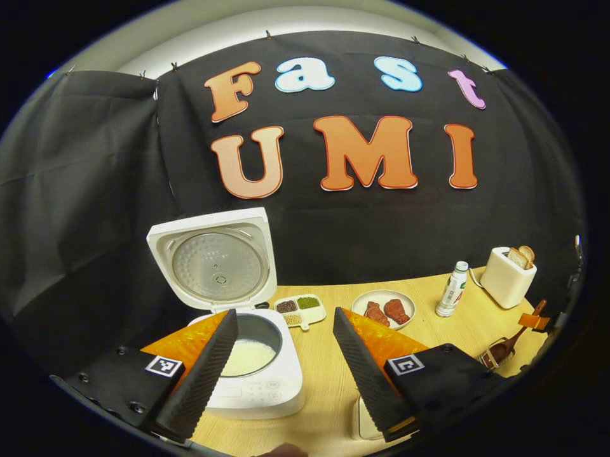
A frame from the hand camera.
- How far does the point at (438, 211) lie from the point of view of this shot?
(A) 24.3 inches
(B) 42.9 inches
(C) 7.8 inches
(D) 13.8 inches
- A
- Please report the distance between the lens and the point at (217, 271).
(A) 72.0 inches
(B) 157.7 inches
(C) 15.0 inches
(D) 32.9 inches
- C
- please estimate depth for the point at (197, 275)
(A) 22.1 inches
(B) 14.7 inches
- B
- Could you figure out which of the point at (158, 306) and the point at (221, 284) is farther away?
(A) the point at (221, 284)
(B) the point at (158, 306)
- B
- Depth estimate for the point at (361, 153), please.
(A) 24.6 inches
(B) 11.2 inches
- A
